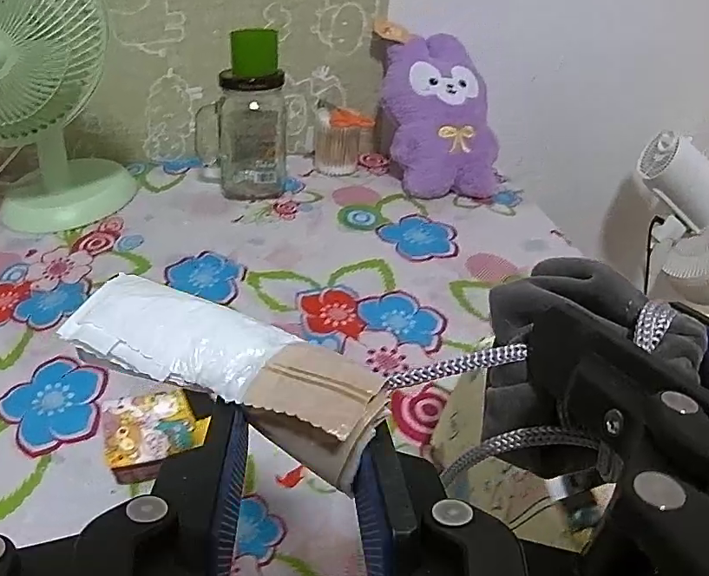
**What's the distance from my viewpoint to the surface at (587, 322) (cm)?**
about 10.4 centimeters

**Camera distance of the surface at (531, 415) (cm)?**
about 12.2 centimeters

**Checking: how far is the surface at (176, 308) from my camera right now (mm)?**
about 126 millimeters

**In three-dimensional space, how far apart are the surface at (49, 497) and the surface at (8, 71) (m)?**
about 0.359 meters

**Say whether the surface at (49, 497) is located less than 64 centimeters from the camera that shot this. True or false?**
true

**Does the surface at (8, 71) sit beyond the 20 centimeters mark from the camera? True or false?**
true

